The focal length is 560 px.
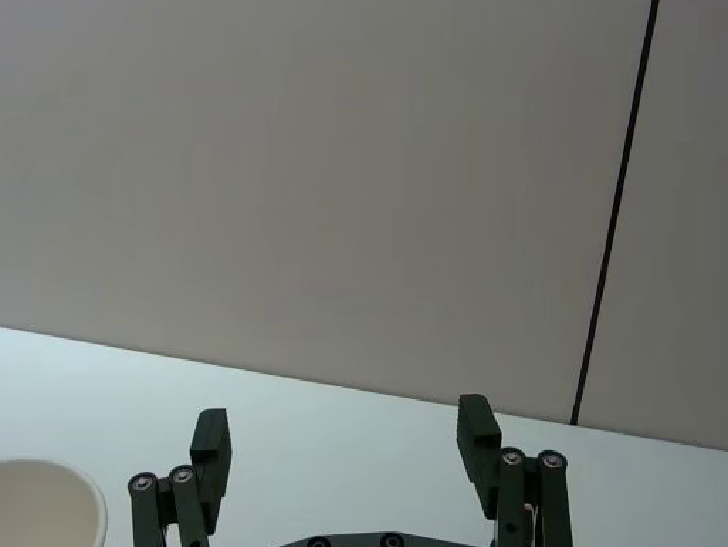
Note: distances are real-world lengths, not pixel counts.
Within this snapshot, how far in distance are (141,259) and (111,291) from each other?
52mm

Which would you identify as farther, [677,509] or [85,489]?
[677,509]

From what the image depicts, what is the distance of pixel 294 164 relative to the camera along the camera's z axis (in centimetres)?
40.9

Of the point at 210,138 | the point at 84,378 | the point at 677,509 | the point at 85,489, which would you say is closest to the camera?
the point at 85,489

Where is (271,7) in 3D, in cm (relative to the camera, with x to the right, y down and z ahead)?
(-6.3, -18.2, 37.2)

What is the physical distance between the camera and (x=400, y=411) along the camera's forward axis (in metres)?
0.437

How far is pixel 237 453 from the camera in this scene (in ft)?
1.295

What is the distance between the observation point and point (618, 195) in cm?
36.7

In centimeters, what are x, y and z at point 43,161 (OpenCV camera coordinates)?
(-28.0, -9.8, 46.6)

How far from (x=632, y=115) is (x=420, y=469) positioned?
0.865 feet

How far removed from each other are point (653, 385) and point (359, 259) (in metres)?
0.225

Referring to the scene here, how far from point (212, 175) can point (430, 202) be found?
0.171 meters

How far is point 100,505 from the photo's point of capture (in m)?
0.194

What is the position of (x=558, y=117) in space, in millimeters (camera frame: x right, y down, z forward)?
(122, -98, 356)

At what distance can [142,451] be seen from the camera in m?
0.394

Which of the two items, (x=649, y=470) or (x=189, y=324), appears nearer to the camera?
(x=649, y=470)

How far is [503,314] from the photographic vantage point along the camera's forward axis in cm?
41.2

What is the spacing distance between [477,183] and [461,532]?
0.220m

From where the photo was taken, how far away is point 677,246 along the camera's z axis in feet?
1.204

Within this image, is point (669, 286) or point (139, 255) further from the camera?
point (139, 255)

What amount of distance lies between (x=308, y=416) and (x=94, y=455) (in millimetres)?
156

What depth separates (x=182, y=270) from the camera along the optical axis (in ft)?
1.536

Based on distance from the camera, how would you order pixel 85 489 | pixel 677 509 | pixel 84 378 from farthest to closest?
pixel 84 378, pixel 677 509, pixel 85 489
